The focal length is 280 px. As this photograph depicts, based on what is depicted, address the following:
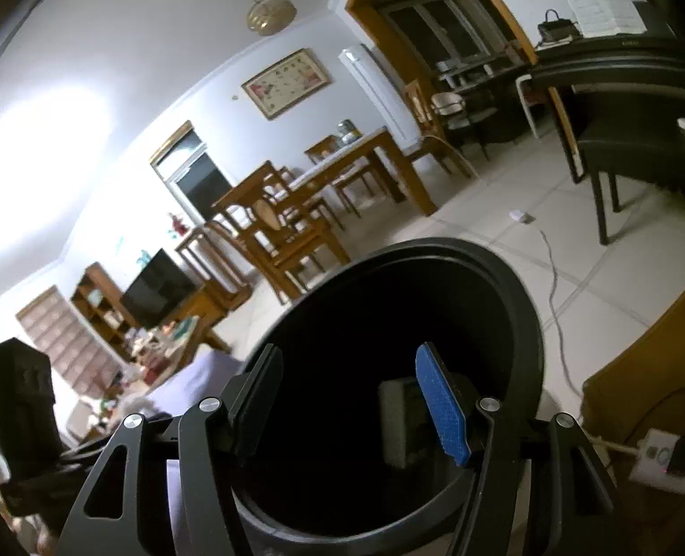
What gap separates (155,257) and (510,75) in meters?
5.101

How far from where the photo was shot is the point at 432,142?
7.449 feet

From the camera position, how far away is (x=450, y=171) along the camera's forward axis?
8.603 feet

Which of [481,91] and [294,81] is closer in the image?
[481,91]

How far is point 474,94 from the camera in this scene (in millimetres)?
2238

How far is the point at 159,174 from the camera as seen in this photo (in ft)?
10.008

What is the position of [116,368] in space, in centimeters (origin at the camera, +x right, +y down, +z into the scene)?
(-346.3, 135.5, 299.0)

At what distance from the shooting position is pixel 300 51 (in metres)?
2.818

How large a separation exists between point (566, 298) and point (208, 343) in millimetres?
2596

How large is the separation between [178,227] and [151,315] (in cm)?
135.1

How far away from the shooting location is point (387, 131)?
184.5 centimetres

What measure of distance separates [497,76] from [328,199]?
9.056ft

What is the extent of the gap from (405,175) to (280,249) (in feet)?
3.637

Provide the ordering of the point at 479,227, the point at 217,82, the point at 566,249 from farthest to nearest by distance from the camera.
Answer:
1. the point at 217,82
2. the point at 479,227
3. the point at 566,249

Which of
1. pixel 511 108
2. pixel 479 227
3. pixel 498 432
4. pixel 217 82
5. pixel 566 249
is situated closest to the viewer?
pixel 498 432

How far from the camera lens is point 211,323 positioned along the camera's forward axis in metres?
3.277

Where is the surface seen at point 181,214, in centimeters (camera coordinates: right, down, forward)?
(-215.9, -86.2, 319.6)

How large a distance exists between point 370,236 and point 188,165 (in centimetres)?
271.4

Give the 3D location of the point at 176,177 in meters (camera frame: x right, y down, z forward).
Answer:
(-2.300, -1.407, 3.157)

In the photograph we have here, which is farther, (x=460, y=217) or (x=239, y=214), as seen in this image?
(x=239, y=214)

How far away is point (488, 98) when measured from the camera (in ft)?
7.337

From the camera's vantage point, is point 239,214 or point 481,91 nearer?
point 481,91

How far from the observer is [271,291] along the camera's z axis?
2954 millimetres
